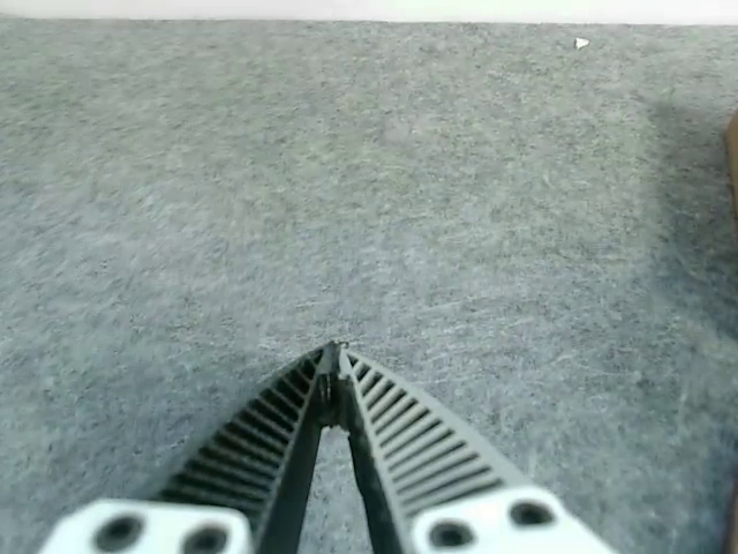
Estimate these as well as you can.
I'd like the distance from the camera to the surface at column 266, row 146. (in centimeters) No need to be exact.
31 cm.

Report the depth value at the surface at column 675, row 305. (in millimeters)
221 mm.

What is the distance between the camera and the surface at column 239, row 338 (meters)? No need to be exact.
0.23 m.

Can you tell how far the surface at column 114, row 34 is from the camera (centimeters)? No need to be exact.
43 cm.

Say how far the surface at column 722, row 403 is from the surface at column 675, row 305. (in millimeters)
45 mm.

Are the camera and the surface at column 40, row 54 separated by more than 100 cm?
No.

